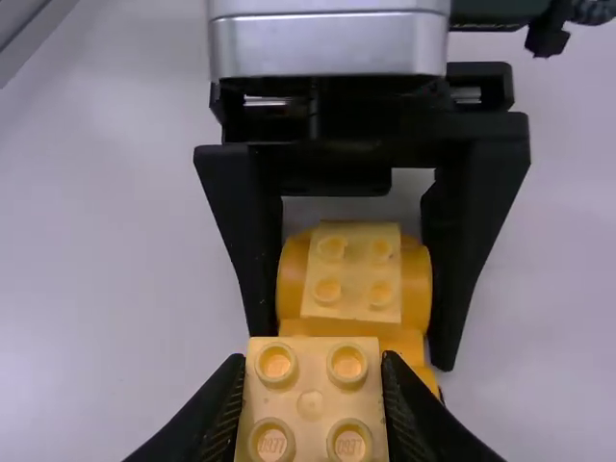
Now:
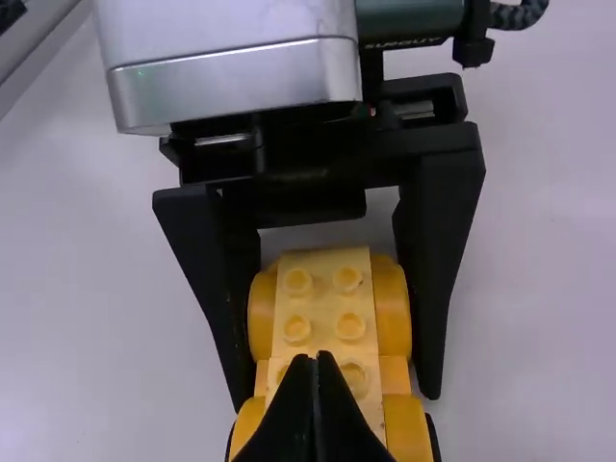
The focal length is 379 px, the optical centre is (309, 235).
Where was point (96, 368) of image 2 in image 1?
[134, 319]
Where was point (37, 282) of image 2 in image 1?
[71, 233]
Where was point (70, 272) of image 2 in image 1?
[105, 226]
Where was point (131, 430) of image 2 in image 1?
[170, 380]
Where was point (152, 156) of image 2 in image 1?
[186, 118]
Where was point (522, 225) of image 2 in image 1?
[553, 218]
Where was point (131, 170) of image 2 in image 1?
[164, 131]
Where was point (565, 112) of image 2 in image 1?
[601, 111]
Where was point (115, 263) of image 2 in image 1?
[150, 220]
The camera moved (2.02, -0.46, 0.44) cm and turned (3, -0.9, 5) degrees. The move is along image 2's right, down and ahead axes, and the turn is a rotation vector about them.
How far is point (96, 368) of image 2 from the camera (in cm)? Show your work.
In image 1: (134, 319)
Lens distortion: small
Without the rotation = (134, 319) rotated by (-3, 0.9, -5) degrees = (148, 354)
Shift in x = 148 - 96 = 52 px
Pixels from centre = 148 - 309 = -161 px
Depth = (focal length · move right - pixels from centre · move ahead) / shift = (379 · 2.02 - (-161) · 0.44) / 52 = (765.58 - (-70.84)) / 52 = 836.42 / 52 = 16.1 cm
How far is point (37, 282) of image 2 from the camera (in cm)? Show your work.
In image 1: (71, 233)
Lens distortion: small
Without the rotation = (71, 233) rotated by (-3, 0.9, -5) degrees = (80, 273)
Shift in x = 80 - 37 = 43 px
Pixels from centre = 80 - 309 = -229 px
Depth = (focal length · move right - pixels from centre · move ahead) / shift = (379 · 2.02 - (-229) · 0.44) / 43 = (765.58 - (-100.76)) / 43 = 866.34 / 43 = 20.1 cm
